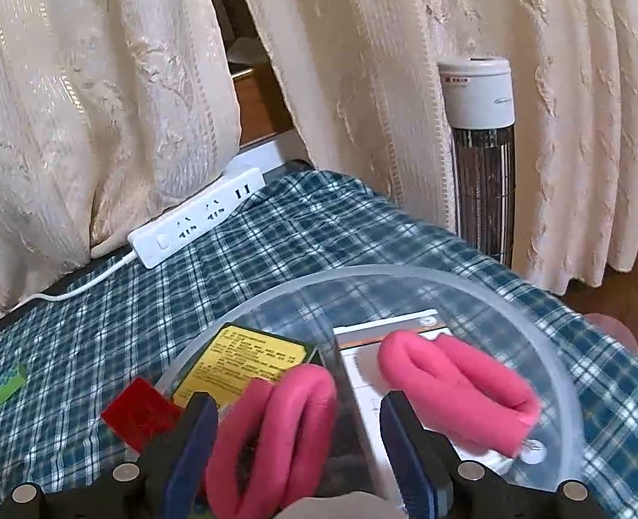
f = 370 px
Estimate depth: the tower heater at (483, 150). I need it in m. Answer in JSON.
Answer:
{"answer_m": 0.512}
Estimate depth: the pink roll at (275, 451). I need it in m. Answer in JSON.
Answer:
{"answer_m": 0.140}
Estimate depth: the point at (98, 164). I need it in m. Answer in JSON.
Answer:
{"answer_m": 0.416}
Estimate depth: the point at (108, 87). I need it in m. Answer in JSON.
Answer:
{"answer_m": 0.398}
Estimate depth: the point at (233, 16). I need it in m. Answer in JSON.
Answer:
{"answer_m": 0.513}
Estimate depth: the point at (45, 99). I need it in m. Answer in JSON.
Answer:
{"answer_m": 0.331}
